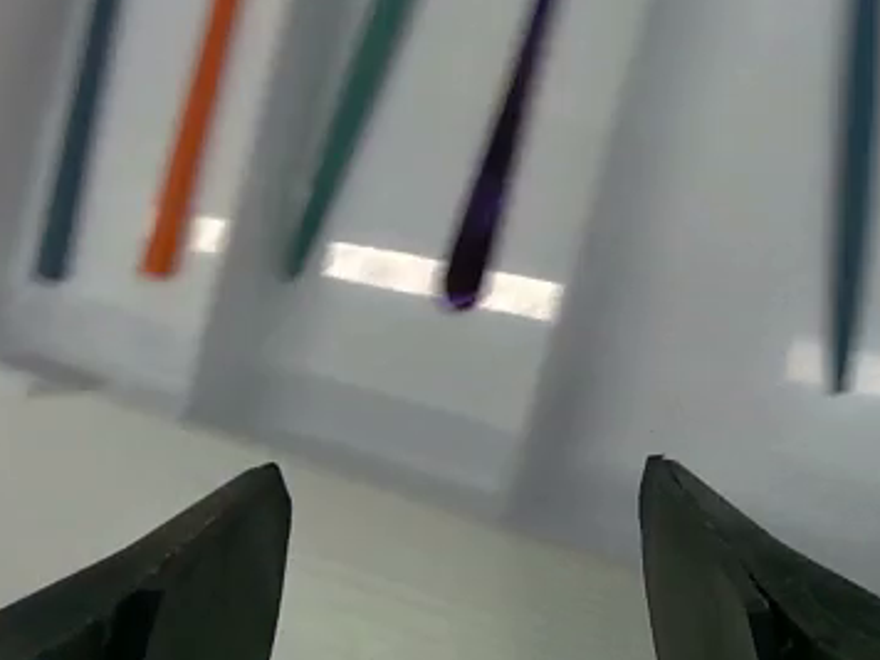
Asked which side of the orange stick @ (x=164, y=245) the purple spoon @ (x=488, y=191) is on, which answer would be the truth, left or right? Right.
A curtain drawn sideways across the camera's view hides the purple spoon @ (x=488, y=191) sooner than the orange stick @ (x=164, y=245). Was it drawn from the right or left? Right.
